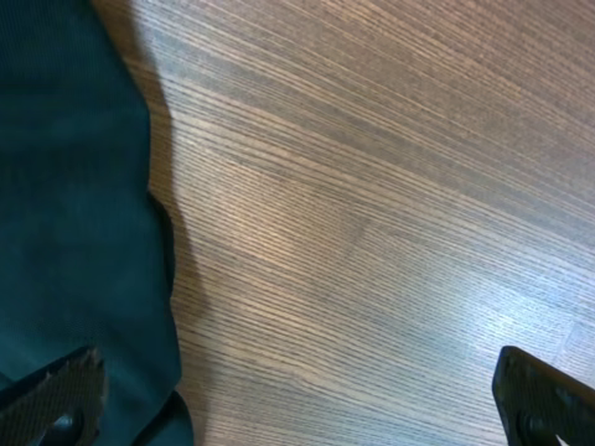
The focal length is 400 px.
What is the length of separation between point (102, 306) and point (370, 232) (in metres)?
0.133

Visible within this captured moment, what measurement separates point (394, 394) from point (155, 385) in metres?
0.144

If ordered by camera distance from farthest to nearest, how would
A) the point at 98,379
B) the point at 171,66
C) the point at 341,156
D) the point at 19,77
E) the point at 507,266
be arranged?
the point at 507,266
the point at 341,156
the point at 171,66
the point at 19,77
the point at 98,379

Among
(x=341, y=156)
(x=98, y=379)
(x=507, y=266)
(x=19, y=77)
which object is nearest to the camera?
(x=98, y=379)

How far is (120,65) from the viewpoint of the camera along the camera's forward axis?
155mm

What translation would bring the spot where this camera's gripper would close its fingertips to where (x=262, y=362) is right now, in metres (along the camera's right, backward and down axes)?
(-0.019, -0.120, 0.041)

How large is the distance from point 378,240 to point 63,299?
151mm

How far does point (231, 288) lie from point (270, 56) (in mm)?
116

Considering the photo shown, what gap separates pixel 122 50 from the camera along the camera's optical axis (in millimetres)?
180

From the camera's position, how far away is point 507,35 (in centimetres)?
21.8

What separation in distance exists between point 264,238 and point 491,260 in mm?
136

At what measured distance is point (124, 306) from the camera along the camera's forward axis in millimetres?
162

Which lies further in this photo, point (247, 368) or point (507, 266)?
point (507, 266)

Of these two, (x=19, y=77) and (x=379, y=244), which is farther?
(x=379, y=244)

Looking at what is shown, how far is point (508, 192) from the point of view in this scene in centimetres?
23.2

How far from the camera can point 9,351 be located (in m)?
0.163

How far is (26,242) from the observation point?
159 mm

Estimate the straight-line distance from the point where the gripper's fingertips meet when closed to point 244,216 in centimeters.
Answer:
11.6

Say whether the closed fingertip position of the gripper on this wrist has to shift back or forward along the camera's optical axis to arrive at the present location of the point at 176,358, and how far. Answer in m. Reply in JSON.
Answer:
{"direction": "forward", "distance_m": 0.066}

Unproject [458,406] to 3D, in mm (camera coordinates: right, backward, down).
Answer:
(100, -247, 115)

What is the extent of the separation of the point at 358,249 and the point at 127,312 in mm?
118

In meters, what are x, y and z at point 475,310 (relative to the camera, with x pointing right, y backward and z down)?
(0.107, -0.239, 0.052)

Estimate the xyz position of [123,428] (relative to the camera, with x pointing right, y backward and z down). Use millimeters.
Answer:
(-67, -154, 79)

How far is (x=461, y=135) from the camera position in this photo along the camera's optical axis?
220 millimetres

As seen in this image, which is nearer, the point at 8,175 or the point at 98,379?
the point at 98,379

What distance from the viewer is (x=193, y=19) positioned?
184 mm

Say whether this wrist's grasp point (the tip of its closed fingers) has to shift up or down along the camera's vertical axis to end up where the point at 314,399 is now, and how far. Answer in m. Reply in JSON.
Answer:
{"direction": "down", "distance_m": 0.065}
